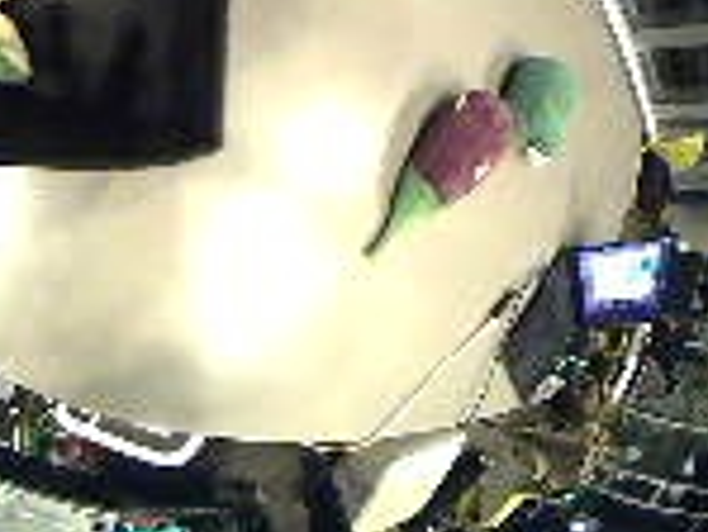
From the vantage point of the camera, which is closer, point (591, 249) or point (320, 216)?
point (320, 216)

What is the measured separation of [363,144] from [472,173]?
0.370 feet

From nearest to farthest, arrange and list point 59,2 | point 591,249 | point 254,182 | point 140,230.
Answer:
point 59,2 < point 140,230 < point 254,182 < point 591,249

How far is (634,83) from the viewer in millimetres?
2017

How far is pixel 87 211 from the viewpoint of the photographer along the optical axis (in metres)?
0.226

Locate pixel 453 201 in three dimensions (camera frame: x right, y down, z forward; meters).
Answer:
(0.102, -0.060, 0.368)

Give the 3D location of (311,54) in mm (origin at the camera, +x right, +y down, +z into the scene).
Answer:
(-36, -179, 270)

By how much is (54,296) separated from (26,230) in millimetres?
58

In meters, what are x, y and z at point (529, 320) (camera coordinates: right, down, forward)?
(0.335, 0.131, 0.715)

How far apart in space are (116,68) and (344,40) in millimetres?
206

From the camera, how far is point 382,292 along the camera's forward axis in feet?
1.438

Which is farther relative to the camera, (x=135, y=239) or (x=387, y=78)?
(x=387, y=78)

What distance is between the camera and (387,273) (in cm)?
43.1

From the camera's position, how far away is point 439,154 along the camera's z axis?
343mm

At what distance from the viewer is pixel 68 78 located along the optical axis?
168 mm

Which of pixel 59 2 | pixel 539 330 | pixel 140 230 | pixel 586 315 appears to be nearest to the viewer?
pixel 59 2

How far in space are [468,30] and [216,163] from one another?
1.157 feet

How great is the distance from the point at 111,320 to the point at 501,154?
0.390 meters

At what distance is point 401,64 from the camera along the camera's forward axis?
13.06 inches

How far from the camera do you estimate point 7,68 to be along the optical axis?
0.427 feet

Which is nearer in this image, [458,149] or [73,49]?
[73,49]

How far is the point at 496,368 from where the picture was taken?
0.734 m

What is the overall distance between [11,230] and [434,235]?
431mm
